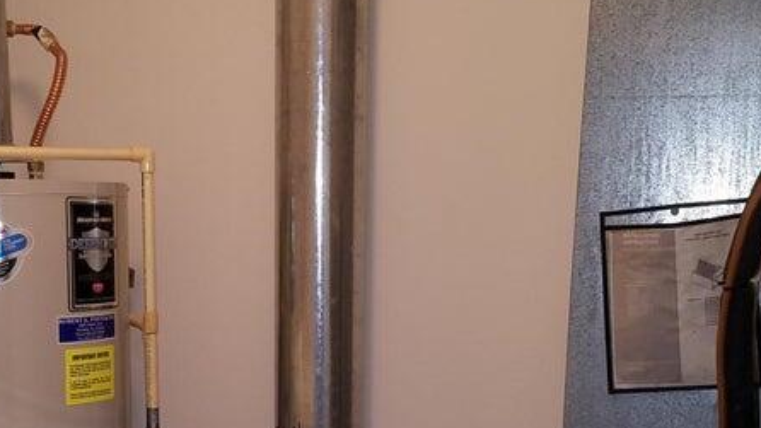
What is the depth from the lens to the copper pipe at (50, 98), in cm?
254.3
